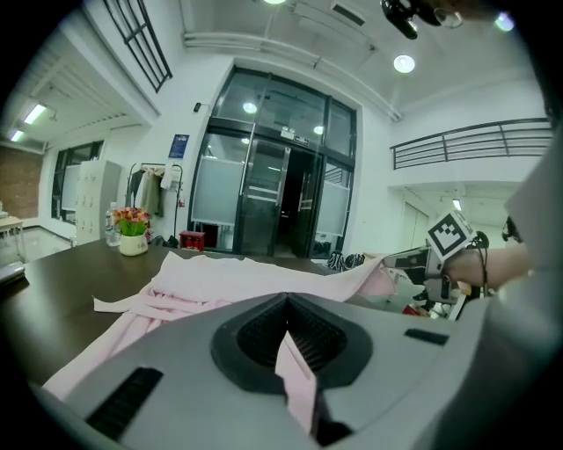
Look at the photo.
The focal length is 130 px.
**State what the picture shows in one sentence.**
A wide-angle gripper camera view shows pink fabric being handled on a dark table in a bright, high-ceilinged room with glass doors.

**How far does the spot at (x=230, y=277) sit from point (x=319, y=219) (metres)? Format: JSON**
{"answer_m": 2.84}

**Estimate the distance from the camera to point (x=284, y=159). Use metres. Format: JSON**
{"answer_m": 2.57}

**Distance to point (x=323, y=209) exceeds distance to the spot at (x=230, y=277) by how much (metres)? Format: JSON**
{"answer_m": 2.62}

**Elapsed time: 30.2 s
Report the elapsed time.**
30.2 s

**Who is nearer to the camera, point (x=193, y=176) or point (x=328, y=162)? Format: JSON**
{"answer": "point (x=193, y=176)"}

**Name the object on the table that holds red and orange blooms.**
A flower pot with flowers

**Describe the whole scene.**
A gripper is working over a dark table where a pale pink piece of fabric is spread out, with a strip of it between the gripper's jaws. A pot of colourful flowers and a bottle stand on the left, and an arm beside a device with a black-and-white square marker is on the right. Behind the table is a high white room with tall glass doors, a clothes rack and railings along an upper level.

